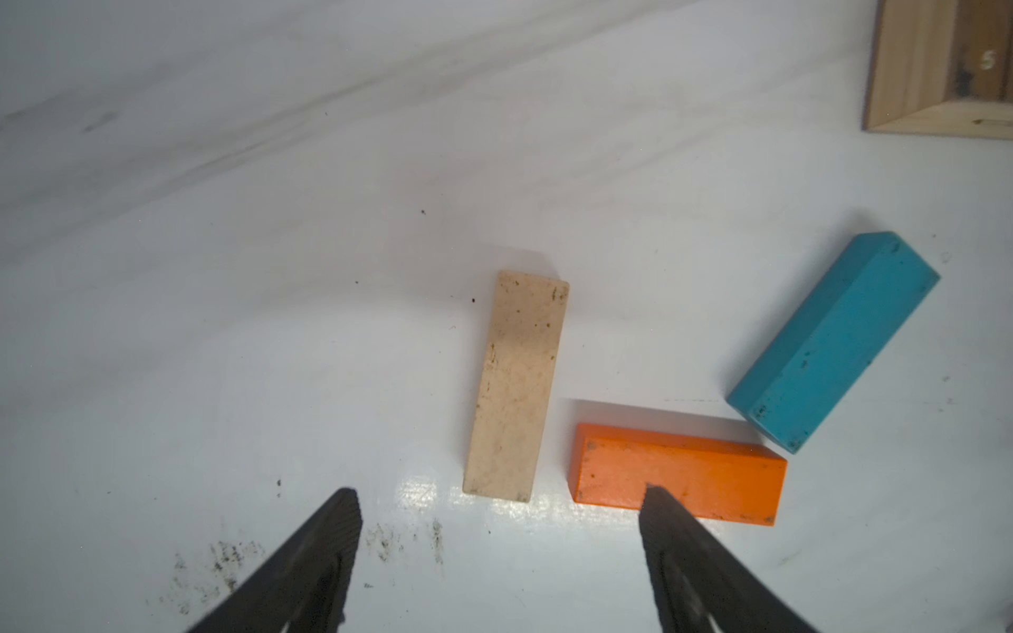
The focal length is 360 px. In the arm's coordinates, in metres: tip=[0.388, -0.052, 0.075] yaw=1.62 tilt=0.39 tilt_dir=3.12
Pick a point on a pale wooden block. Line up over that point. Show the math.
Pale wooden block: at (514, 386)
Going straight down, the gripper lands at: (498, 429)
Gap right in the image: about 0.006 m
Gap up in the image: about 0.017 m
Image right, in the arm's axes = (cos(yaw), sin(yaw)) = (cos(1.62), sin(1.62)) = (-0.049, 0.999)
Image up, in the arm's axes = (-sin(yaw), cos(yaw)) = (-0.999, -0.049)
Move = gap right * image right + gap up * image up = 0.006 * (-0.049, 0.999) + 0.017 * (-0.999, -0.049) = (-0.017, 0.005) m
Target = tip + move = (0.388, -0.052) + (-0.017, 0.005) = (0.371, -0.047) m
Distance to move = sqrt((-0.017)^2 + 0.005^2) = 0.018 m
Lined up before the move (within 0.02 m)? 0.018 < 0.02, so yes
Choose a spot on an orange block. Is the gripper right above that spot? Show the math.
Orange block: at (679, 474)
Going straight down, the gripper lands at: (498, 429)
Gap right in the image: about 0.076 m
Gap up in the image: about -0.021 m
Image right, in the arm's axes = (cos(yaw), sin(yaw)) = (cos(1.62), sin(1.62)) = (-0.049, 0.999)
Image up, in the arm's axes = (-sin(yaw), cos(yaw)) = (-0.999, -0.049)
Move = gap right * image right + gap up * image up = 0.076 * (-0.049, 0.999) + (-0.021) * (-0.999, -0.049) = (0.017, 0.077) m
Target = tip + move = (0.388, -0.052) + (0.017, 0.077) = (0.405, 0.025) m
Distance to move = sqrt(0.017^2 + 0.077^2) = 0.079 m
Lined up (within 0.02 m)? 0.079 >= 0.02, so no
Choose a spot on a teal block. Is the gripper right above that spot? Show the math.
Teal block: at (833, 340)
Going straight down, the gripper lands at: (498, 429)
Gap right in the image: about 0.138 m
Gap up in the image: about 0.032 m
Image right, in the arm's axes = (cos(yaw), sin(yaw)) = (cos(1.62), sin(1.62)) = (-0.049, 0.999)
Image up, in the arm's axes = (-sin(yaw), cos(yaw)) = (-0.999, -0.049)
Move = gap right * image right + gap up * image up = 0.138 * (-0.049, 0.999) + 0.032 * (-0.999, -0.049) = (-0.039, 0.136) m
Target = tip + move = (0.388, -0.052) + (-0.039, 0.136) = (0.349, 0.084) m
Distance to move = sqrt((-0.039)^2 + 0.136^2) = 0.141 m
Lined up (within 0.02 m)? 0.141 >= 0.02, so no
